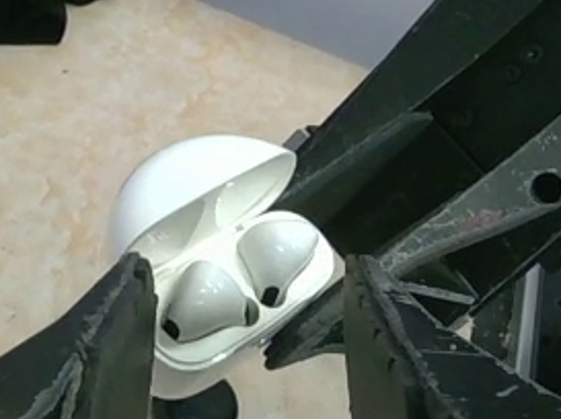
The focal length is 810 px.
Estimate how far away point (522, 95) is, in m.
0.219
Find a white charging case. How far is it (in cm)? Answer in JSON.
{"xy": [185, 208], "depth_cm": 14.9}
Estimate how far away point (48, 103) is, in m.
0.614
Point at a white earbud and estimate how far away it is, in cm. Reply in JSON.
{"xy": [278, 253], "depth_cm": 15.7}
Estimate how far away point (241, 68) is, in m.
0.704
